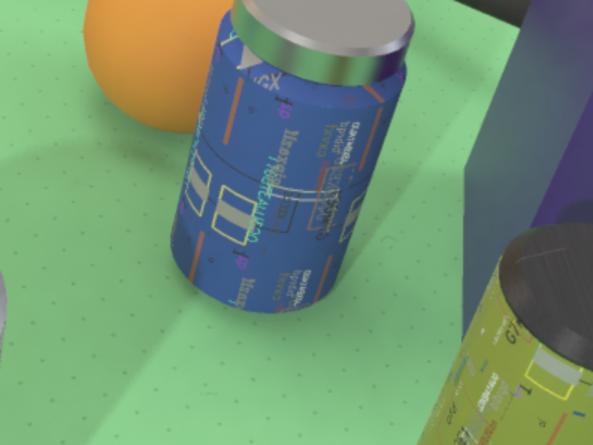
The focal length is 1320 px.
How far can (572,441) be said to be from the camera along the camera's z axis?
0.314m

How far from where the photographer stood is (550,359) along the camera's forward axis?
0.303 meters

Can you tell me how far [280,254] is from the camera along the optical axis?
1.473 feet

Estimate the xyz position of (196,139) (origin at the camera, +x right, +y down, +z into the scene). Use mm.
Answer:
(-34, -28, 449)

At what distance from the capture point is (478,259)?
1.614 ft

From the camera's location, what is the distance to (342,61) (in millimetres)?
401

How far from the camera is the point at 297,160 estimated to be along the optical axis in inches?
16.62

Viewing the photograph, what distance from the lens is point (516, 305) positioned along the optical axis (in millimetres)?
308

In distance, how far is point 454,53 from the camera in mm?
643

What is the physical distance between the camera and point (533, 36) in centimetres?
49.2
